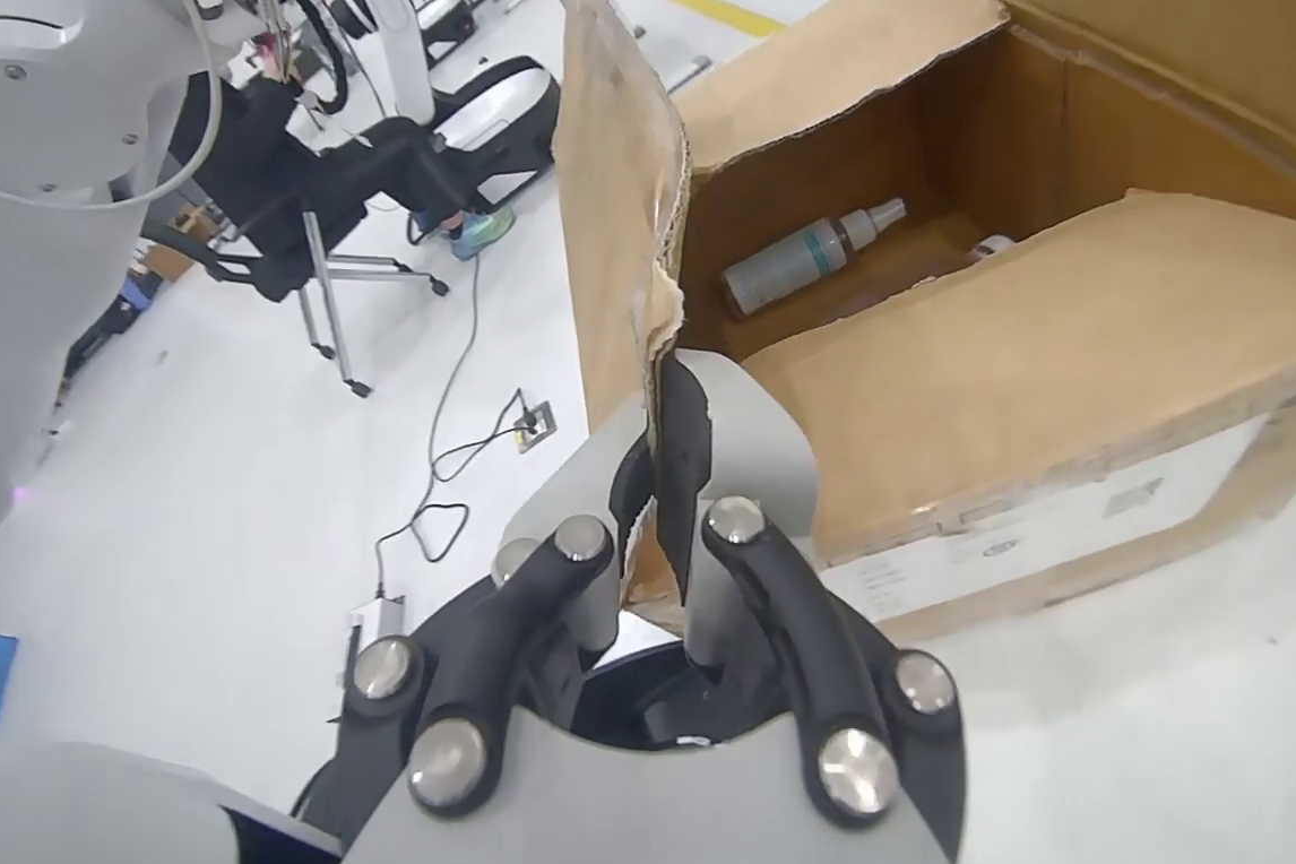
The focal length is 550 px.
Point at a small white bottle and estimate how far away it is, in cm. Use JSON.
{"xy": [828, 243], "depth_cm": 35.6}
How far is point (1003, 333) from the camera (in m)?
0.178
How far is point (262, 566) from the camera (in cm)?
164.8
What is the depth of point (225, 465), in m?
2.102
